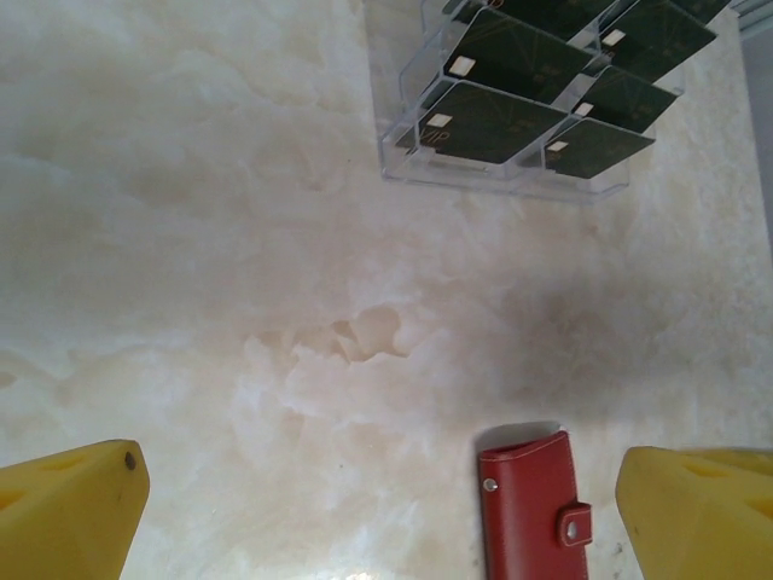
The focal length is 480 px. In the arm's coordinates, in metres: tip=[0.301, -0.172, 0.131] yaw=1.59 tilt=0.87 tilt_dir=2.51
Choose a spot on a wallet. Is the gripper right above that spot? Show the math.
Wallet: pixel (538, 532)
Spot straight below the gripper: (207, 427)
Offset right in the image ≈ 0.179 m
Offset up in the image ≈ -0.061 m
Image right, in the arm's axes = (cos(yaw), sin(yaw)) = (cos(1.59), sin(1.59)) = (-0.019, 1.000)
Image up, in the arm's axes = (-sin(yaw), cos(yaw)) = (-1.000, -0.019)
Move = offset right · image right + offset up · image up = 0.179 · (-0.019, 1.000) + (-0.061) · (-1.000, -0.019) = (0.058, 0.180) m
Goal = tip + move = (0.301, -0.172) + (0.058, 0.180) = (0.359, 0.008) m
Distance to move = √(0.058² + 0.180²) = 0.189 m
Lined up (within 0.02 m)? 0.189 ≥ 0.02, so no
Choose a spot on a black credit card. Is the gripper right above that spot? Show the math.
Black credit card: pixel (476, 123)
Spot straight below the gripper: (207, 427)
Offset right in the image ≈ 0.117 m
Offset up in the image ≈ 0.156 m
Image right, in the arm's axes = (cos(yaw), sin(yaw)) = (cos(1.59), sin(1.59)) = (-0.019, 1.000)
Image up, in the arm's axes = (-sin(yaw), cos(yaw)) = (-1.000, -0.019)
Move = offset right · image right + offset up · image up = 0.117 · (-0.019, 1.000) + 0.156 · (-1.000, -0.019) = (-0.158, 0.114) m
Goal = tip + move = (0.301, -0.172) + (-0.158, 0.114) = (0.143, -0.058) m
Distance to move = √((-0.158)² + 0.114²) = 0.195 m
Lined up (within 0.02 m)? 0.195 ≥ 0.02, so no
